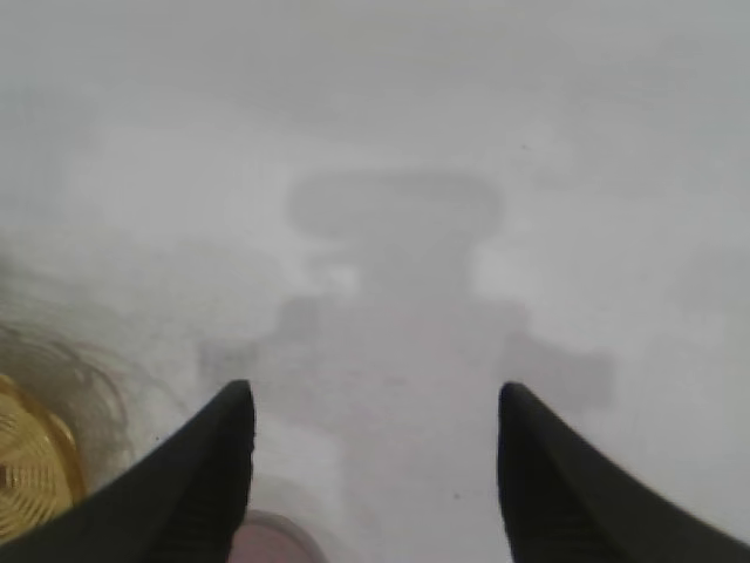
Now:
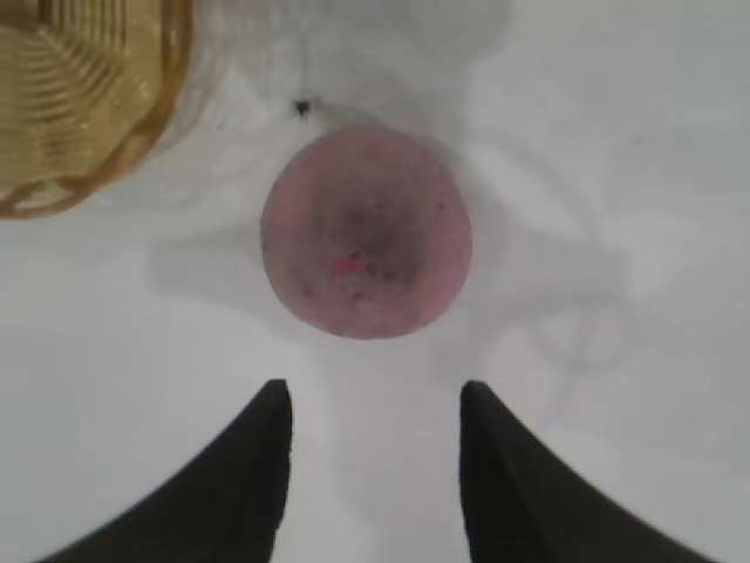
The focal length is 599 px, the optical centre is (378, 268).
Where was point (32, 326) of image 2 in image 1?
out of view
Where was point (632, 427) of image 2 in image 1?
out of view
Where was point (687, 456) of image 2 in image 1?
out of view
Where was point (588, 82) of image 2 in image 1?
[405, 458]
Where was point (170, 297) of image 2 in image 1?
out of view
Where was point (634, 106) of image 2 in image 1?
[445, 470]
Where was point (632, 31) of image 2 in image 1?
[428, 417]
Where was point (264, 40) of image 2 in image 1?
hidden
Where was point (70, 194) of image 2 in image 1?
out of view
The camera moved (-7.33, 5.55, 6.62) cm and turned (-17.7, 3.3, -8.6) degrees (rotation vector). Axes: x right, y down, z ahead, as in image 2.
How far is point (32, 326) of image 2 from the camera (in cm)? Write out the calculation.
Match in image 1: out of view, so can't triangulate
Depth by eye ~ 21.3 cm
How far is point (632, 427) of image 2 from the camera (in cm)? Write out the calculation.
Match in image 1: out of view, so can't triangulate
Depth by eye ~ 22.1 cm
